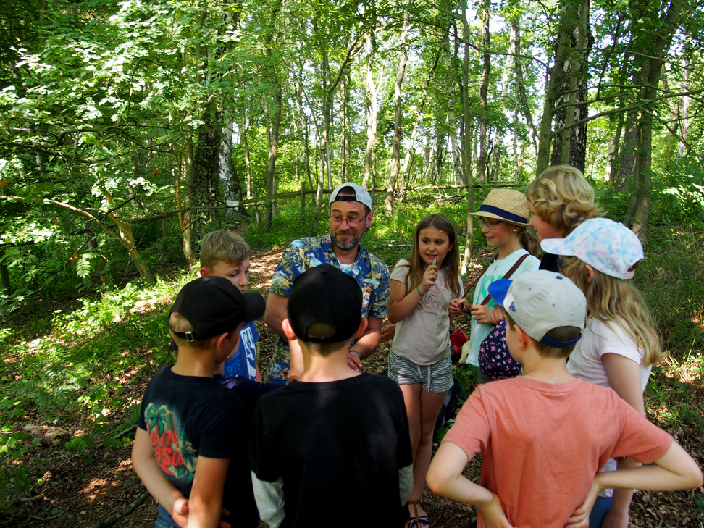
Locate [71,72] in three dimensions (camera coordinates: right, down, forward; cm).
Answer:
(-346, -237, 491)

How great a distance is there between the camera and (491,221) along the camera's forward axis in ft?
8.56

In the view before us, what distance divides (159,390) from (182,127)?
5563mm

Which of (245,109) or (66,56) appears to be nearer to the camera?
(66,56)

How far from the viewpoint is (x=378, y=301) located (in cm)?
260

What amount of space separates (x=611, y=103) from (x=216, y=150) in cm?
723

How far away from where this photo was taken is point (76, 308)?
7781 mm

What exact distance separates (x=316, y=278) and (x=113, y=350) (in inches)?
207

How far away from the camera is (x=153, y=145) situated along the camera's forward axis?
625 centimetres

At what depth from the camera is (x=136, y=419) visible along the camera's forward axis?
3.85m

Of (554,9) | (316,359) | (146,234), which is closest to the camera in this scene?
(316,359)

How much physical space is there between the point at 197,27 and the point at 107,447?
17.8ft

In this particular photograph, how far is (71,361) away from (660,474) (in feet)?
19.6

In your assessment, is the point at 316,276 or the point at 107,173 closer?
the point at 316,276

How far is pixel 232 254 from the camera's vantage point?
2463 mm

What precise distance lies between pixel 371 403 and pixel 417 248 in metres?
1.60

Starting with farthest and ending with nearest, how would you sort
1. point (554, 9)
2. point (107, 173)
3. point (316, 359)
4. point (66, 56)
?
1. point (107, 173)
2. point (66, 56)
3. point (554, 9)
4. point (316, 359)

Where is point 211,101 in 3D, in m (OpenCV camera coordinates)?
(-2.18, -2.53, 6.16)

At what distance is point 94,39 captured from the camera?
511 cm

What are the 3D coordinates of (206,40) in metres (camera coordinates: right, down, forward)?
(-2.15, -3.31, 5.88)

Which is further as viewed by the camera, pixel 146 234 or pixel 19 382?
pixel 146 234

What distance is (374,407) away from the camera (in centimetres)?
137

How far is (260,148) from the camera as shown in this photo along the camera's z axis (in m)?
22.4
